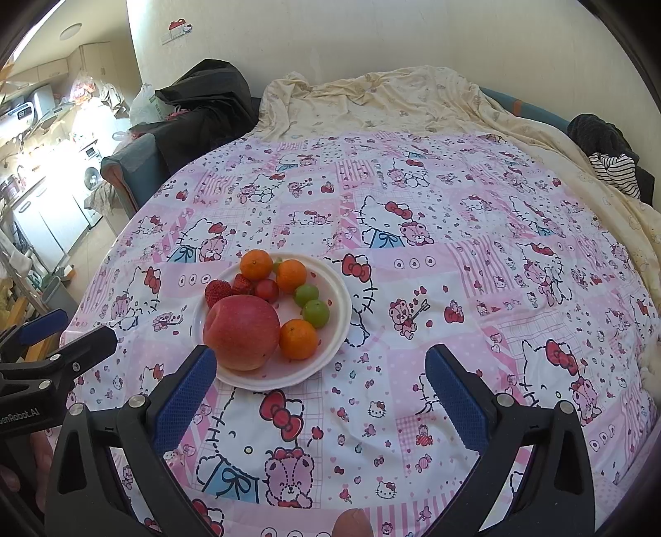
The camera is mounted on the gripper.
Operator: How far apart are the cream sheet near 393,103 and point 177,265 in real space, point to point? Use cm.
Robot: Roughly 122.5cm
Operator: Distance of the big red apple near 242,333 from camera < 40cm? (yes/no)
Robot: Yes
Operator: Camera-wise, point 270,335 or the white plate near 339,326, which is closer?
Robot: Point 270,335
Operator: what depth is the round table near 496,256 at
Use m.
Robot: Roughly 0.308m
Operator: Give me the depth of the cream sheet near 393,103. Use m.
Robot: Roughly 1.029m
